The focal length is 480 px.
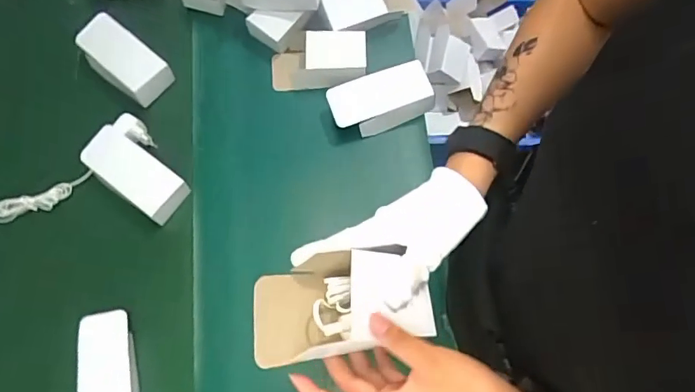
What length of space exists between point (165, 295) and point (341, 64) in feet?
1.50

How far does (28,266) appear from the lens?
2.302 ft

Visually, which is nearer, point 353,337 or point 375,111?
point 353,337

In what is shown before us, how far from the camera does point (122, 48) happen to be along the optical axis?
2.361 feet

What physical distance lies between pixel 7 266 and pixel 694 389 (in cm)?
80.1

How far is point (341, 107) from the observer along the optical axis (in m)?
0.68

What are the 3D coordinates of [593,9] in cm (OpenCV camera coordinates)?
(19.9, -15.1, 39.1)

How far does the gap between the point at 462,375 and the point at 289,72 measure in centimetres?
51.6

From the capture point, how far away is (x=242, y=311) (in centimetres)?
75.1

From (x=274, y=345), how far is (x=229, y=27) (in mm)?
603

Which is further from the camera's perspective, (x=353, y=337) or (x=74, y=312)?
(x=74, y=312)

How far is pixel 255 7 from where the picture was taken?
0.73m

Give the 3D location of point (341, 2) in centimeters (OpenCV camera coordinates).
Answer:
(-0.9, -29.1, 72.9)

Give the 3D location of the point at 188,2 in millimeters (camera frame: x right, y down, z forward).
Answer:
(-258, -314, 785)

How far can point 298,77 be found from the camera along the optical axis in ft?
2.33

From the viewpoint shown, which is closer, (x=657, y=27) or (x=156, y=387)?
(x=657, y=27)

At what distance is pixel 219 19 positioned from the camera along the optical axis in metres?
0.79

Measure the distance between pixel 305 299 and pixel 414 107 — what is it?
405 mm

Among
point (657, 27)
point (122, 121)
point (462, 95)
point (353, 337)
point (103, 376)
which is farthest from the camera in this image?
point (462, 95)

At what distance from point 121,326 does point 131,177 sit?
0.20 metres

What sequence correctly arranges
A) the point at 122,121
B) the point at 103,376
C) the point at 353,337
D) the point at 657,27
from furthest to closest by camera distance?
1. the point at 122,121
2. the point at 103,376
3. the point at 353,337
4. the point at 657,27

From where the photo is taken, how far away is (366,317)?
0.36 m

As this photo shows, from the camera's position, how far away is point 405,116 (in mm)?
696
